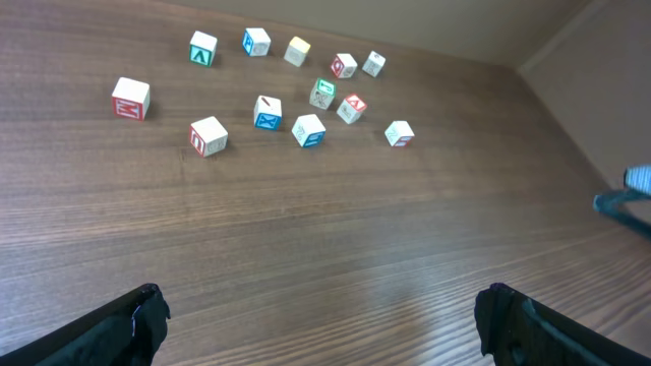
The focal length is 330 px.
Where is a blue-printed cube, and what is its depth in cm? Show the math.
Location: (268, 113)
Edge pixels: (268, 97), (268, 128)
Apparent size = 128 - 97 = 31 px
Actual size ≈ 4.1 cm
Distance = focal length * actual size / apparent size = 330 * 4.1 / 31 = 43.6 cm
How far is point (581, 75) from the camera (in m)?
0.827
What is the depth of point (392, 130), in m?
0.526
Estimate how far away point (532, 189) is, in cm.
64.1
